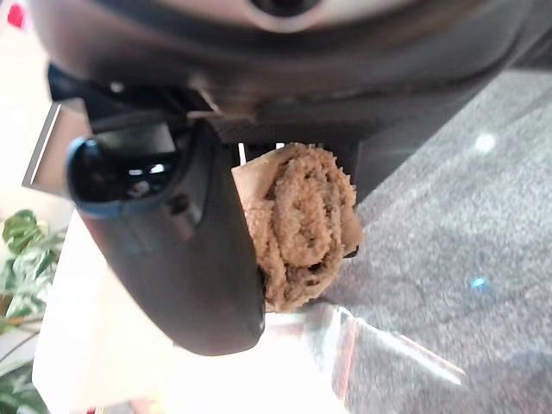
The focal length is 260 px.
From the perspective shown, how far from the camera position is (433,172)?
476mm

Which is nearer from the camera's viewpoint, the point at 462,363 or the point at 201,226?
the point at 201,226

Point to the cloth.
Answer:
(302, 220)

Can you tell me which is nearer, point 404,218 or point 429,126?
point 429,126

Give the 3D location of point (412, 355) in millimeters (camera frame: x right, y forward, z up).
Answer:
(217, 410, -222)

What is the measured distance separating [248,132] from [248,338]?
0.204 feet

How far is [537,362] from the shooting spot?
1.037 feet

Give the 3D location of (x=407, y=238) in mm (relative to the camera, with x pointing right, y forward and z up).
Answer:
(241, 474, -44)

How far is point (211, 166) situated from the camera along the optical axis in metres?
0.058

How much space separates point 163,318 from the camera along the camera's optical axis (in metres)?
0.070

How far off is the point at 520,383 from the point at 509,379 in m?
0.012

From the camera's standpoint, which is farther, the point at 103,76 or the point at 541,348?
the point at 541,348

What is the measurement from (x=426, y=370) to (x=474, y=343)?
80mm

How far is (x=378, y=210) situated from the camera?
20.97 inches

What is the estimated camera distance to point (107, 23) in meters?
0.039

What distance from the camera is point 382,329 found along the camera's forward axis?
45.5 centimetres

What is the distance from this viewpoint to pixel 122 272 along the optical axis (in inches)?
2.33

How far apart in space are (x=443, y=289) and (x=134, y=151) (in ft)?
1.572
